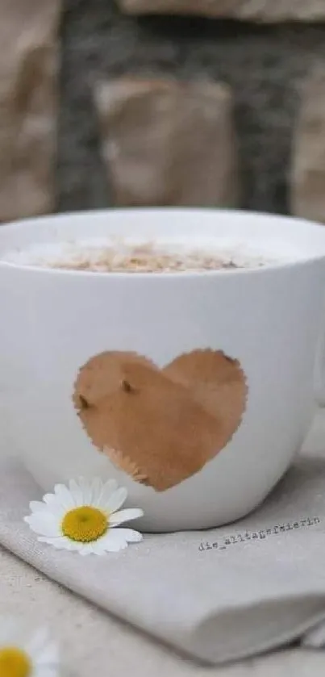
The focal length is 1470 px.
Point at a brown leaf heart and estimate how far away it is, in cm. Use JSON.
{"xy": [160, 411], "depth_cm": 39.3}
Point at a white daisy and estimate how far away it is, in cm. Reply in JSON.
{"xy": [85, 517], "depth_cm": 39.9}
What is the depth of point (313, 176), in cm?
58.9
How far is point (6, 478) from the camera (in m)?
0.445
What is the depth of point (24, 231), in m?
0.453
